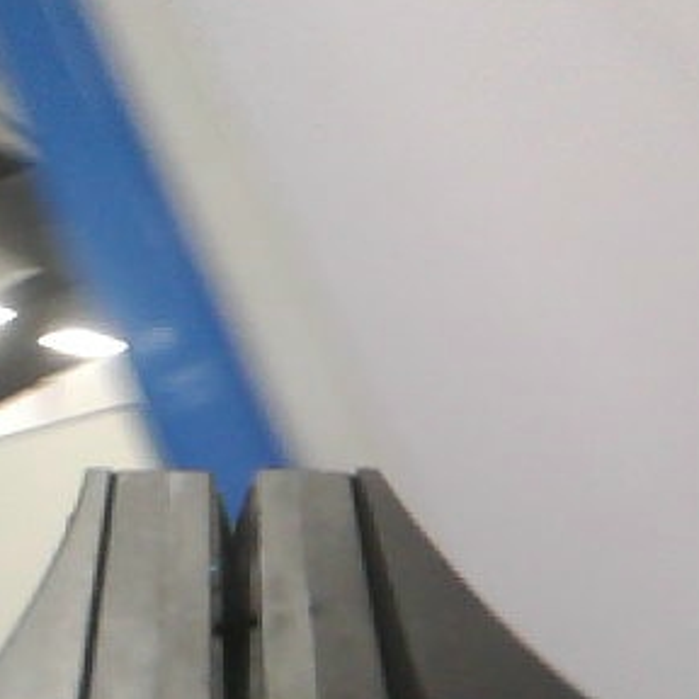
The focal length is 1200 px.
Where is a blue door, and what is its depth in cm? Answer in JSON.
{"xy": [59, 158], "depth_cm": 57.4}
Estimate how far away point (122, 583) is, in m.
0.094
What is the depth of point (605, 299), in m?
0.513
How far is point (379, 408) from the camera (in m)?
0.553
